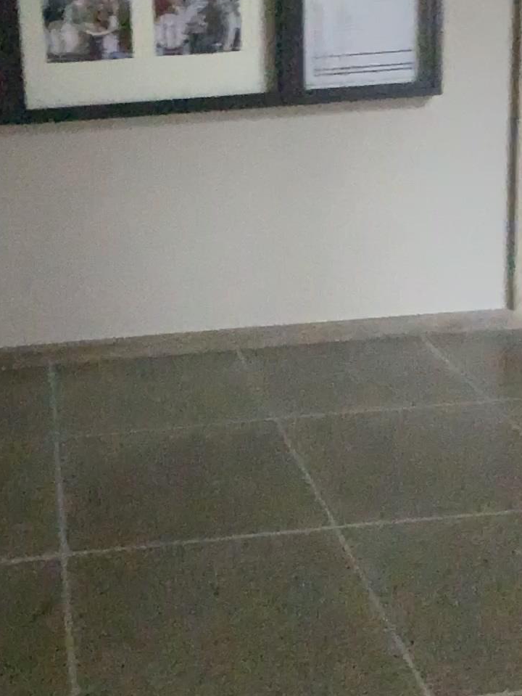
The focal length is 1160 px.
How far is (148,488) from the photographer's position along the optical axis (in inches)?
124

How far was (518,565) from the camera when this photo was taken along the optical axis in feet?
9.12

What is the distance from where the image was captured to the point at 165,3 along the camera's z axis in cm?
379

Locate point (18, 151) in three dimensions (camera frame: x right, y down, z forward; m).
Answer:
(-0.83, -0.67, 3.87)

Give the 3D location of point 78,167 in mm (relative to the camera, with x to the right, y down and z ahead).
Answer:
(-631, -623, 3935)

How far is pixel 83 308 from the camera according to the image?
4100mm

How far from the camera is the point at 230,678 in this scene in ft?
7.78

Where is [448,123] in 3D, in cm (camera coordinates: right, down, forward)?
(67, -80, 413)

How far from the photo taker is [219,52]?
389 centimetres

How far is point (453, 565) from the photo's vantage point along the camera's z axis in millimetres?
2785

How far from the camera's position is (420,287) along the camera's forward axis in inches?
170

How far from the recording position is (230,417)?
11.8 feet

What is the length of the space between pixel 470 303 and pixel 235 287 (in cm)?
88
